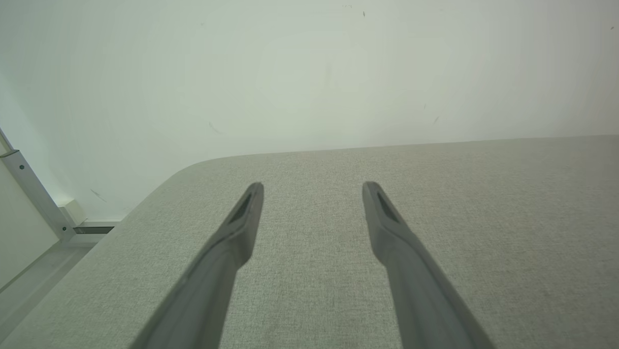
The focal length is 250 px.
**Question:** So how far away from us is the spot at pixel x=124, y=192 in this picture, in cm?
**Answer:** about 81.2 cm

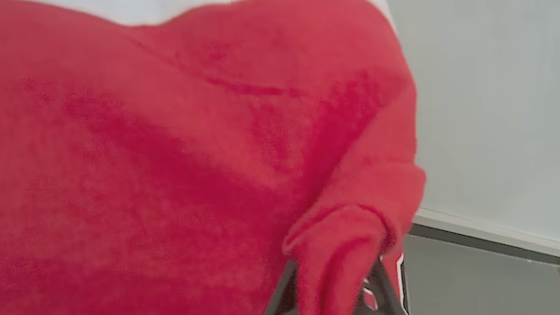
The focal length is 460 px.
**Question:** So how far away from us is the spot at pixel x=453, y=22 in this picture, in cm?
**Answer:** about 38.8 cm

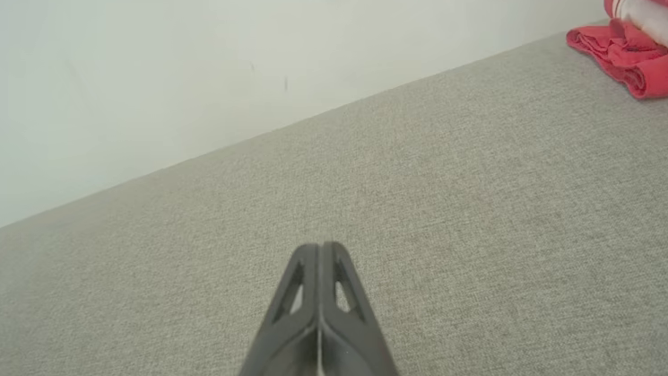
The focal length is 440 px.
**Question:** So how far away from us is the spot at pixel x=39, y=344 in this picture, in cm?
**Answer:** about 26.8 cm

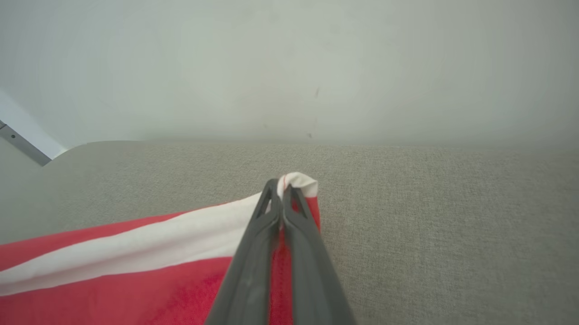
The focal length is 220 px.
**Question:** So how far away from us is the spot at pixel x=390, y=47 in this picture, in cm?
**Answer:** about 28.9 cm

